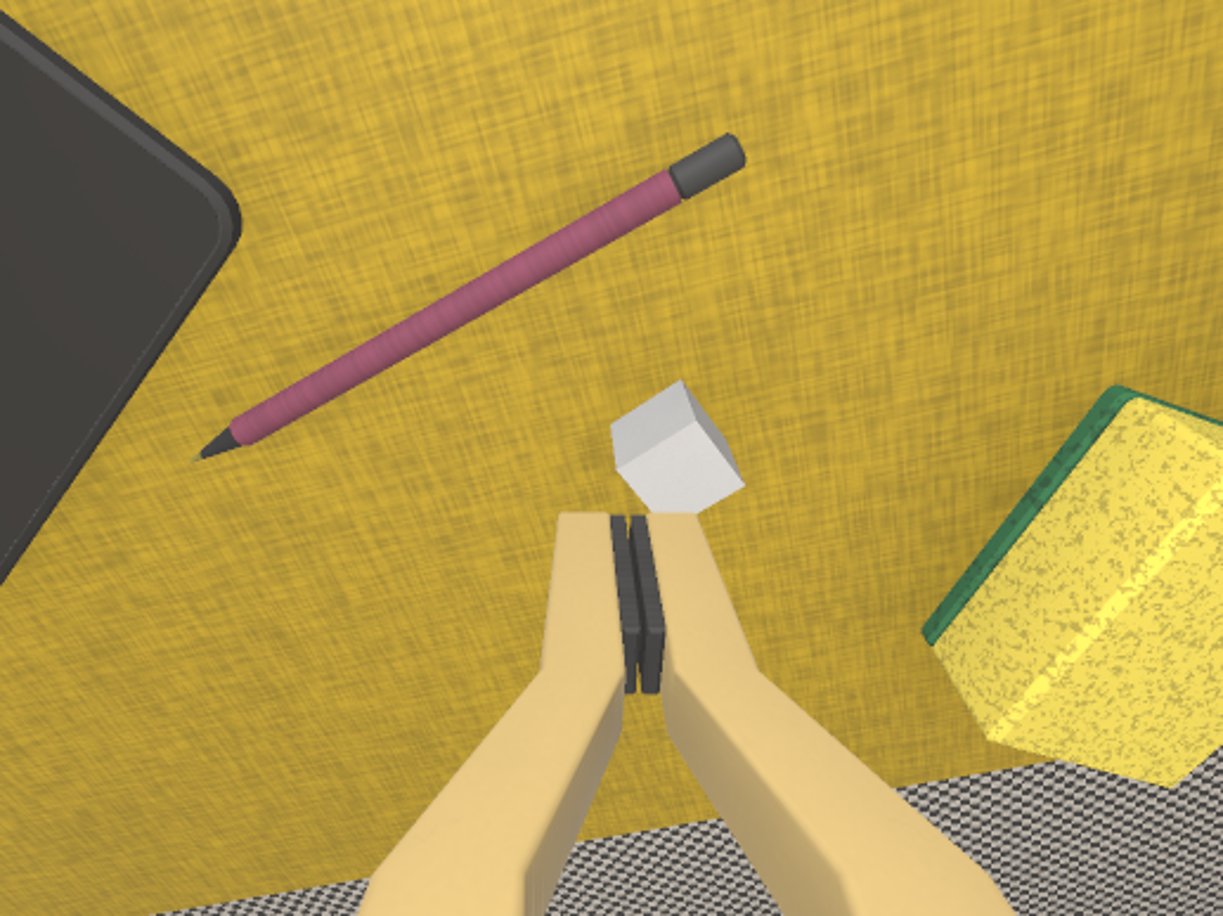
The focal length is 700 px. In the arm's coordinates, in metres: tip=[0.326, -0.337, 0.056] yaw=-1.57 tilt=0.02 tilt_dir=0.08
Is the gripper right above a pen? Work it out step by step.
Pen: pixel (486, 292)
Where the gripper would land: (600, 351)
Error right in the image ≈ -0.026 m
Error up in the image ≈ 0.017 m
Image right, in the arm's axes = (cos(yaw), sin(yaw)) = (cos(-1.57), sin(-1.57)) = (0.001, -1.000)
Image up, in the arm's axes = (-sin(yaw), cos(yaw)) = (1.000, 0.001)
Move = error right × image right + error up × image up = -0.026 × (0.001, -1.000) + 0.017 × (1.000, 0.001) = (0.017, 0.026) m
Goal = tip + move = (0.326, -0.337) + (0.017, 0.026) = (0.343, -0.311) m
Length of the move = √(0.017² + 0.026²) = 0.031 m
Lined up (within 0.02 m)? 0.031 ≥ 0.02, so no
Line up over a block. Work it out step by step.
Block: pixel (675, 453)
Where the gripper would land: (600, 351)
Error right in the image ≈ 0.015 m
Error up in the image ≈ -0.015 m
Image right, in the arm's axes = (cos(yaw), sin(yaw)) = (cos(-1.57), sin(-1.57)) = (0.001, -1.000)
Image up, in the arm's axes = (-sin(yaw), cos(yaw)) = (1.000, 0.001)
Move = error right × image right + error up × image up = 0.015 × (0.001, -1.000) + (-0.015) × (1.000, 0.001) = (-0.015, -0.015) m
Goal = tip + move = (0.326, -0.337) + (-0.015, -0.015) = (0.311, -0.352) m
Length of the move = √((-0.015)² + (-0.015)²) = 0.021 m
Lined up to begin with (within 0.02 m)? 0.021 ≥ 0.02, so no
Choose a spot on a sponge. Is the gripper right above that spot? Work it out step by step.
Sponge: pixel (1103, 600)
Where the gripper would land: (600, 351)
Error right in the image ≈ 0.109 m
Error up in the image ≈ -0.043 m
Image right, in the arm's axes = (cos(yaw), sin(yaw)) = (cos(-1.57), sin(-1.57)) = (0.001, -1.000)
Image up, in the arm's axes = (-sin(yaw), cos(yaw)) = (1.000, 0.001)
Move = error right × image right + error up × image up = 0.109 × (0.001, -1.000) + (-0.043) × (1.000, 0.001) = (-0.043, -0.109) m
Goal = tip + move = (0.326, -0.337) + (-0.043, -0.109) = (0.283, -0.446) m
Length of the move = √((-0.043)² + (-0.109)²) = 0.117 m
Lined up (within 0.02 m)? 0.117 ≥ 0.02, so no
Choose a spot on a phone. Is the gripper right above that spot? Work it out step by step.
Phone: pixel (22, 280)
Where the gripper would land: (600, 351)
Error right in the image ≈ -0.124 m
Error up in the image ≈ 0.019 m
Image right, in the arm's axes = (cos(yaw), sin(yaw)) = (cos(-1.57), sin(-1.57)) = (0.001, -1.000)
Image up, in the arm's axes = (-sin(yaw), cos(yaw)) = (1.000, 0.001)
Move = error right × image right + error up × image up = -0.124 × (0.001, -1.000) + 0.019 × (1.000, 0.001) = (0.019, 0.124) m
Goal = tip + move = (0.326, -0.337) + (0.019, 0.124) = (0.345, -0.213) m
Length of the move = √(0.019² + 0.124²) = 0.125 m
Lined up (within 0.02 m)? 0.125 ≥ 0.02, so no
